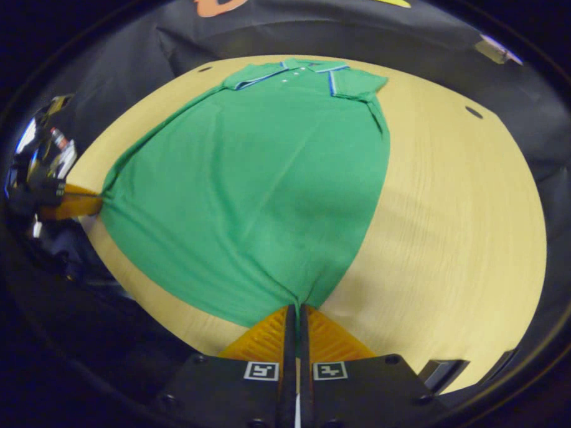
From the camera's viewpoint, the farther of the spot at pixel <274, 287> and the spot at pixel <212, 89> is the spot at pixel <212, 89>.
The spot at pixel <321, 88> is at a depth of 28 cm.
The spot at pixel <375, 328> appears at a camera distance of 12 cm.
